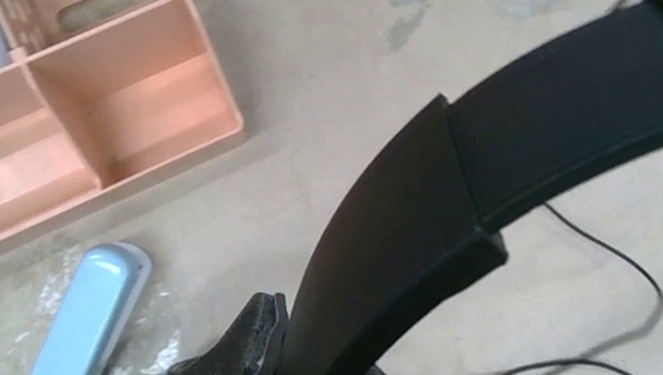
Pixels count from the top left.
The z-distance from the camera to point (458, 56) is 0.41 meters.
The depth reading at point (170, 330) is 0.38 meters.
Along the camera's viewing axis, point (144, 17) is 0.31 meters out.
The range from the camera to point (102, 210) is 0.38 meters.
